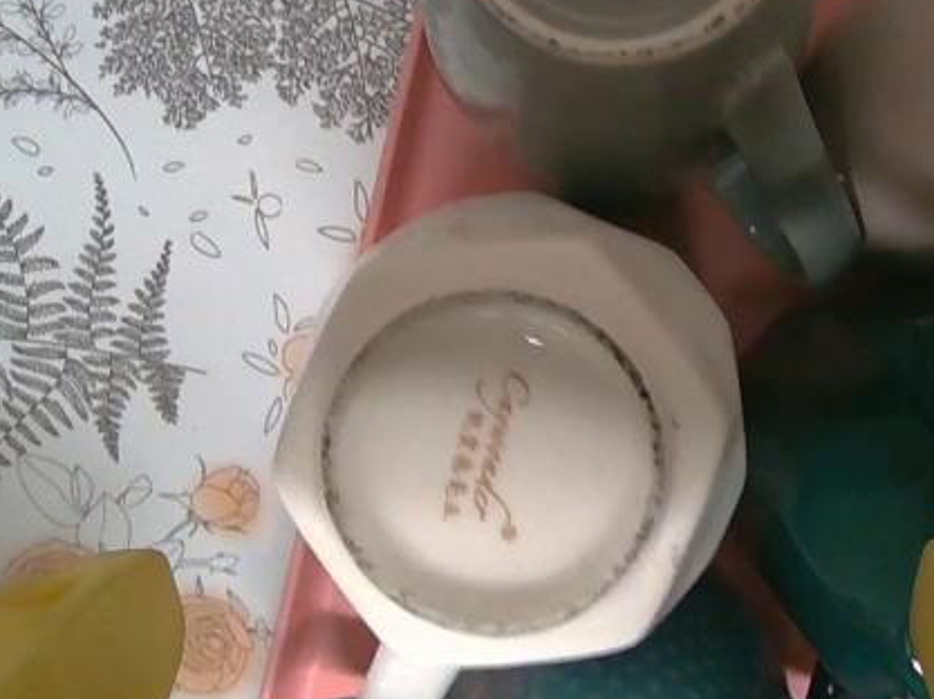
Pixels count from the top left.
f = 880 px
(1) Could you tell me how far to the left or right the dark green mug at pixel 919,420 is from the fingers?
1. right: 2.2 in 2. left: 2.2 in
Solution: 1.
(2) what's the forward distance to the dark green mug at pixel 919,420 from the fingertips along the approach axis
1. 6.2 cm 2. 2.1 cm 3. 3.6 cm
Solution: 3.
